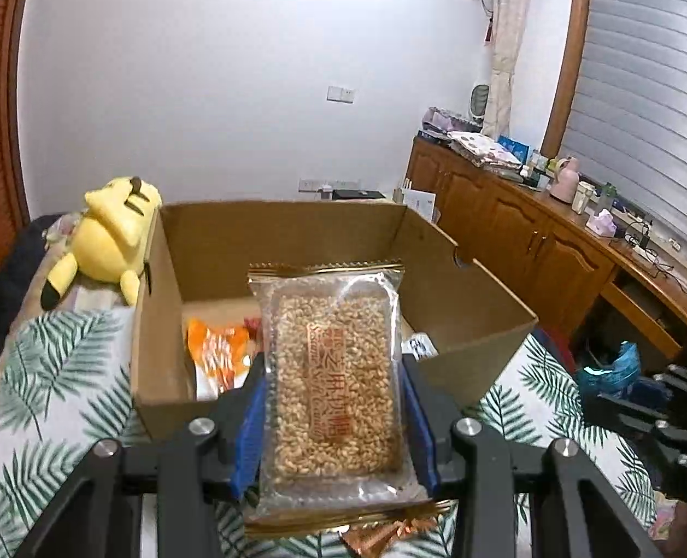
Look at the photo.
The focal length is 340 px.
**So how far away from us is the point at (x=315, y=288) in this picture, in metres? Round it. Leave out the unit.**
0.13

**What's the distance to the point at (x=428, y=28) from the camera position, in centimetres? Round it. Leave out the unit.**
170

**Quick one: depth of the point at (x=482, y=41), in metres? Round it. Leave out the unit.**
1.85

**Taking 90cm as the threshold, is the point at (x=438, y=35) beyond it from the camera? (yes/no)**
yes

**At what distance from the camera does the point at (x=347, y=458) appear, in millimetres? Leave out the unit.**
96

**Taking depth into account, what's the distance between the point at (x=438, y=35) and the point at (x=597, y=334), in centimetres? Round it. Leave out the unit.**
204

